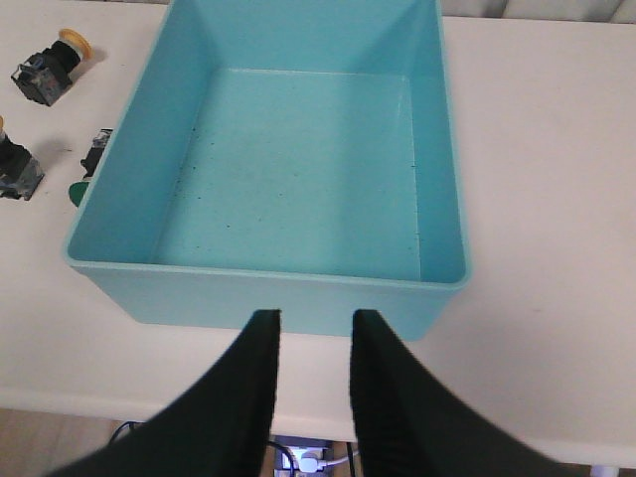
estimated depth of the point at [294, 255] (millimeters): 396
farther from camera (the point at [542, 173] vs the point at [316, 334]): point at [542, 173]
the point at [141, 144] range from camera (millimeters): 380
